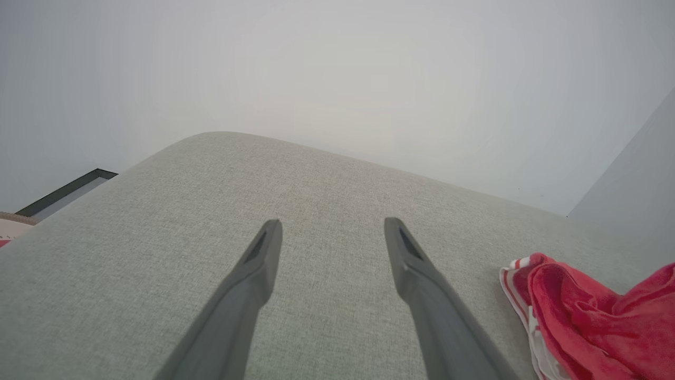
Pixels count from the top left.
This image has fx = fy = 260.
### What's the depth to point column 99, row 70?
0.66 metres

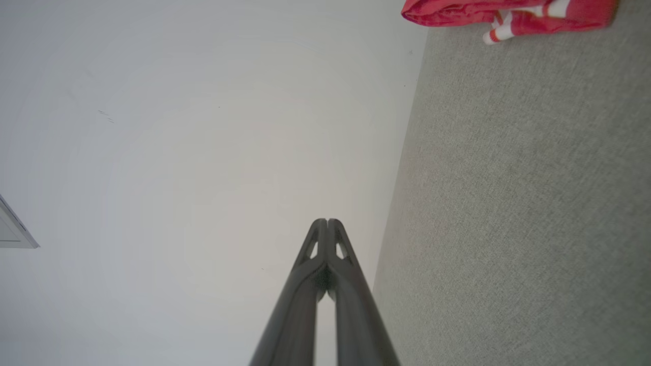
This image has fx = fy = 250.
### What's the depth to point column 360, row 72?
0.53 metres

